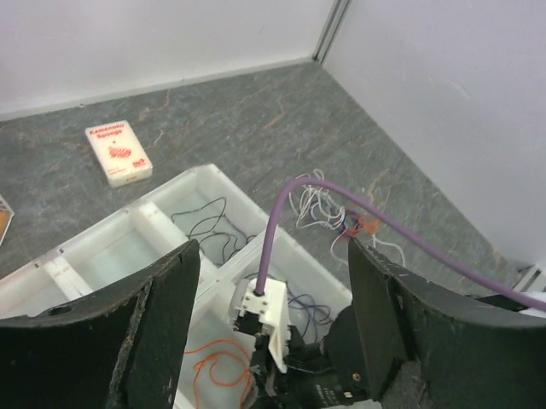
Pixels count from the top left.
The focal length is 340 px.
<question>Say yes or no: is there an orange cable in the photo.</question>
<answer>Yes, there is an orange cable.</answer>
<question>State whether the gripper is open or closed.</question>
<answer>Partly open</answer>
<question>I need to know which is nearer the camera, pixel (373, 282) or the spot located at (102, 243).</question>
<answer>pixel (373, 282)</answer>
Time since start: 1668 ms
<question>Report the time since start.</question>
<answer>The time since start is 1668 ms.</answer>
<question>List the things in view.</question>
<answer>White divided tray, several cables, sponge package, black gripper fingers, white connector, grey surface, white walls</answer>
